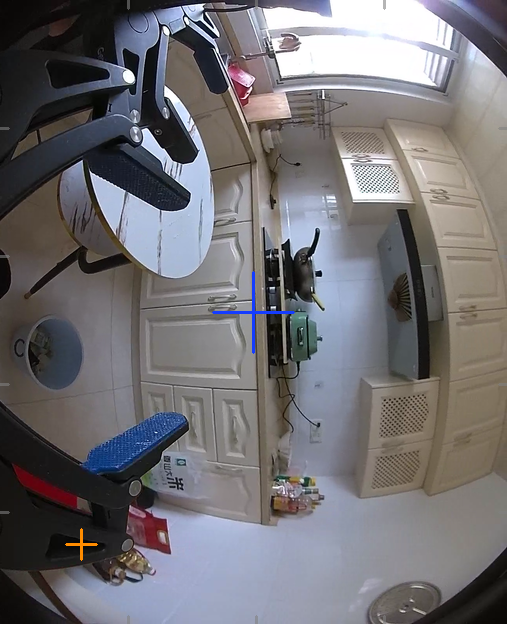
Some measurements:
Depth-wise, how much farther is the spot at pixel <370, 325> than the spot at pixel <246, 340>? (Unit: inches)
~14 inches
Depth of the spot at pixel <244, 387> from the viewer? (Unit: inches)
~42 inches
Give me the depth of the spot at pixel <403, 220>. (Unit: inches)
~41 inches
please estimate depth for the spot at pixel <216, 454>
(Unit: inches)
~41 inches
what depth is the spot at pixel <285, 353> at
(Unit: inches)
~44 inches
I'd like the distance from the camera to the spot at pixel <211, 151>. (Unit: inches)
~43 inches
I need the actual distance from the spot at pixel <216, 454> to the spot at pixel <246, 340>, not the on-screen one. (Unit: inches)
~24 inches
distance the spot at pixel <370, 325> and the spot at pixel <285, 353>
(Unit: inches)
~27 inches
